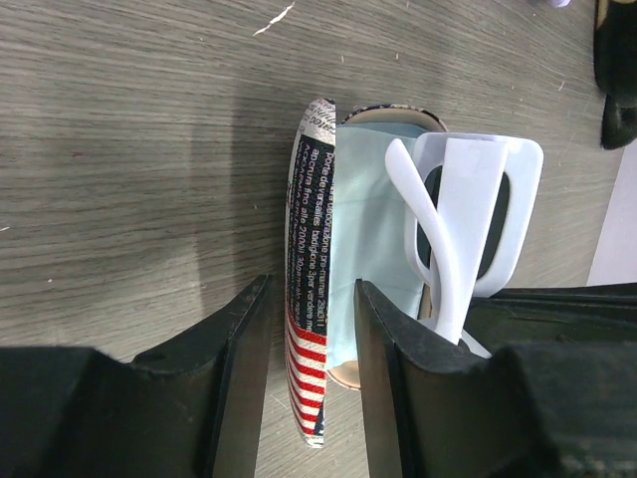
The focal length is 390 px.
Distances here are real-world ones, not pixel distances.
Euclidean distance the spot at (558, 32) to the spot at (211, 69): 34.5 centimetres
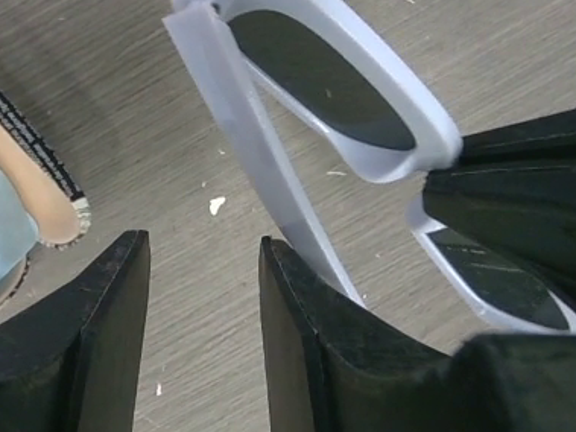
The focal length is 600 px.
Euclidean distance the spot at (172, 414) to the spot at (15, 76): 19.7 centimetres
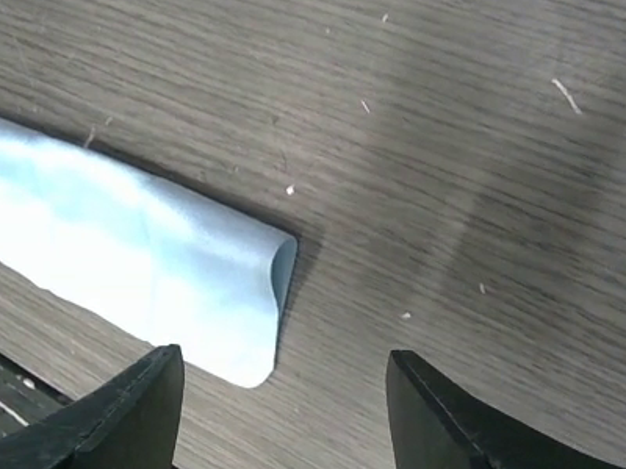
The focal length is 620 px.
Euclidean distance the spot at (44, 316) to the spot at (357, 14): 17.4 centimetres
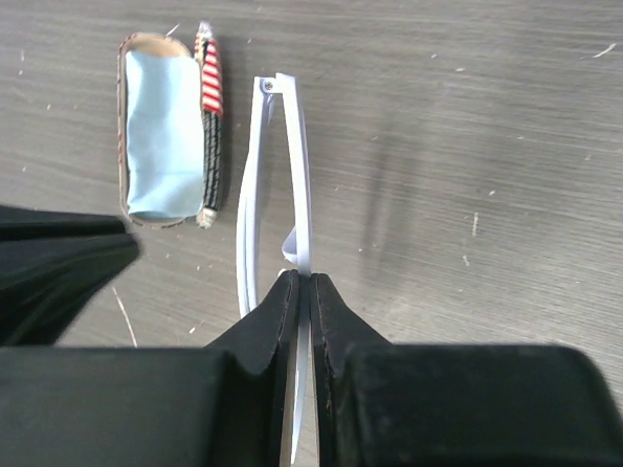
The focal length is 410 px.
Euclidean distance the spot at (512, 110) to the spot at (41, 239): 28.6 centimetres
